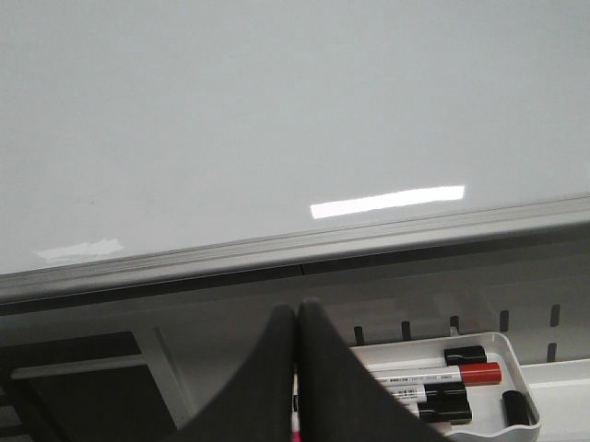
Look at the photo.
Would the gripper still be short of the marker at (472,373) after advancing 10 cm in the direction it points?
Yes
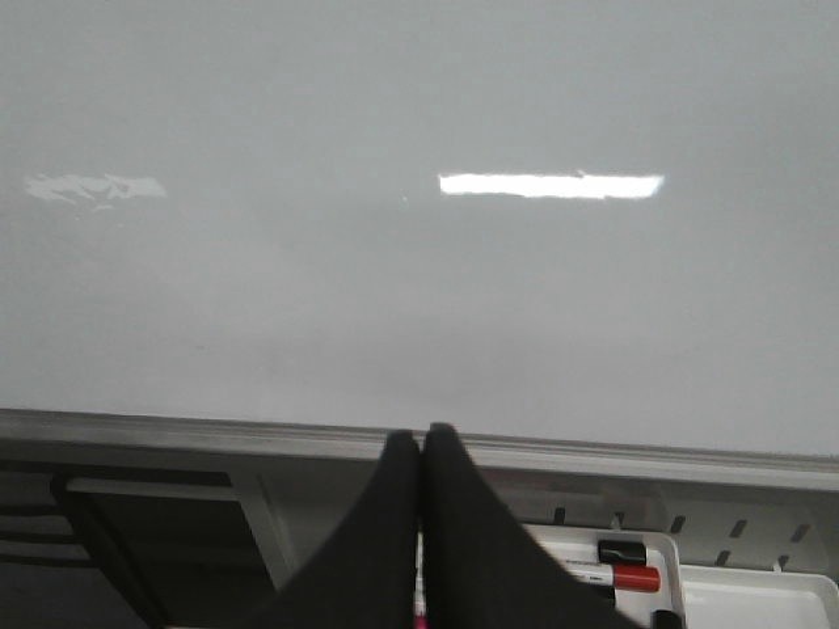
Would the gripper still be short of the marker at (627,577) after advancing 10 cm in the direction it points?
Yes
